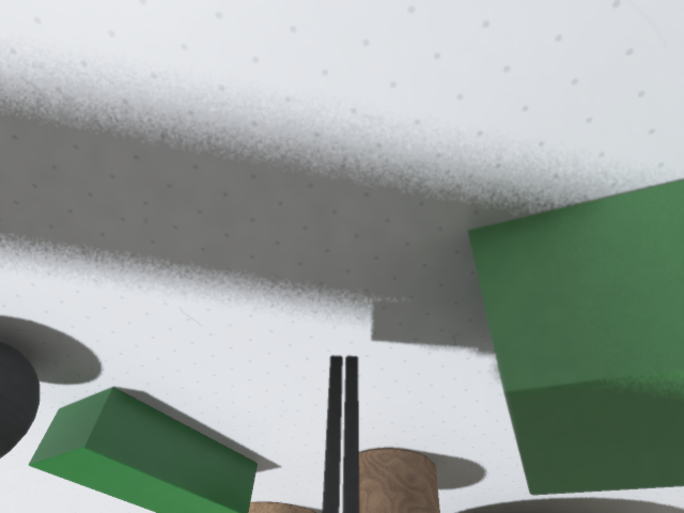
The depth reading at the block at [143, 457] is 17 cm.
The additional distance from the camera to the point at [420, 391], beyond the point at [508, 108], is 8 cm.
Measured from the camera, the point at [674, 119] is 8 cm away.
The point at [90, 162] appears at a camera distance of 10 cm.
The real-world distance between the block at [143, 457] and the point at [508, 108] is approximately 17 cm.
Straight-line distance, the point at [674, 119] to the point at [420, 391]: 11 cm.
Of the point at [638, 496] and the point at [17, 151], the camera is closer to the point at [17, 151].
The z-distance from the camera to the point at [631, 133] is 9 cm.
